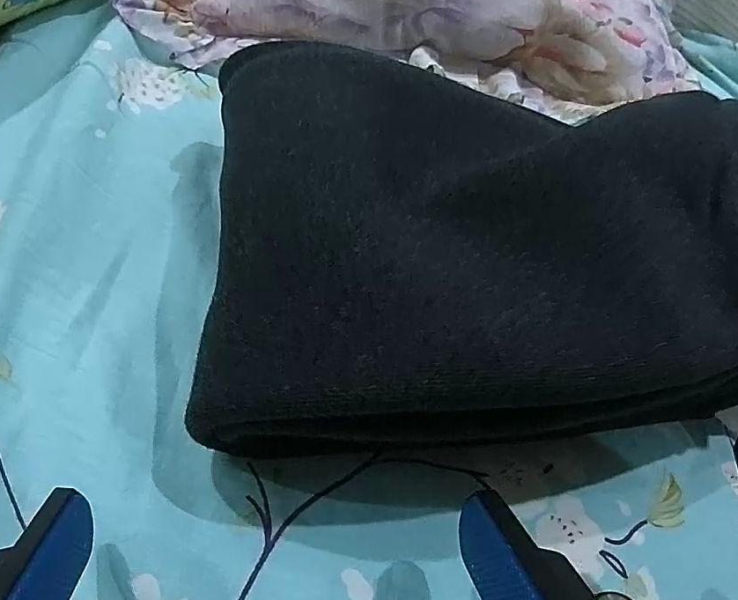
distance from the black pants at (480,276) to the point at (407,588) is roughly 8.5 cm
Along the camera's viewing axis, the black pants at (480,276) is 14.2 cm out.
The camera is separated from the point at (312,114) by 16.5 cm.
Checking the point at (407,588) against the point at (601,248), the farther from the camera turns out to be the point at (601,248).
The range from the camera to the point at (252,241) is 14.4 cm.
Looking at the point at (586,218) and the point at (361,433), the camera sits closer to the point at (361,433).
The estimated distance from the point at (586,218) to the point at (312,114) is 9.0 cm.
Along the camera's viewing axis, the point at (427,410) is 12.7 cm out.
